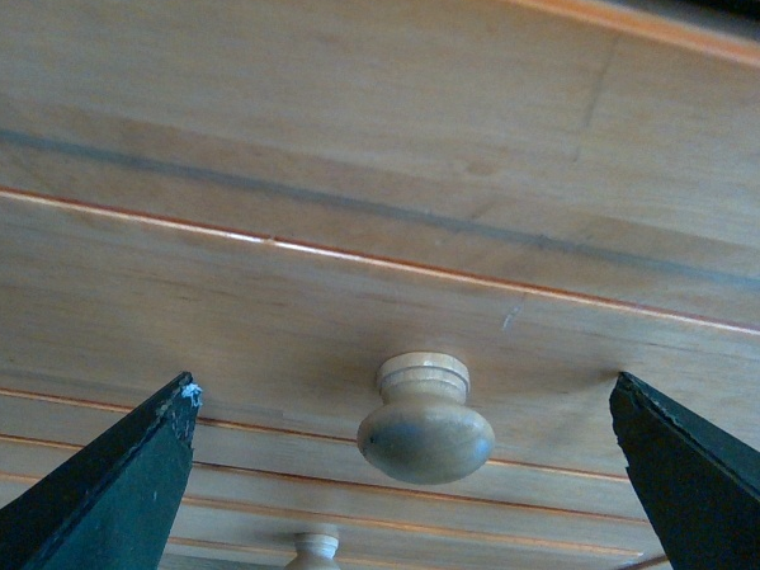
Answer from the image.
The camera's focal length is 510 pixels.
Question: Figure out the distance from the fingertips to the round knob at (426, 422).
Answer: Approximately 1.5 cm.

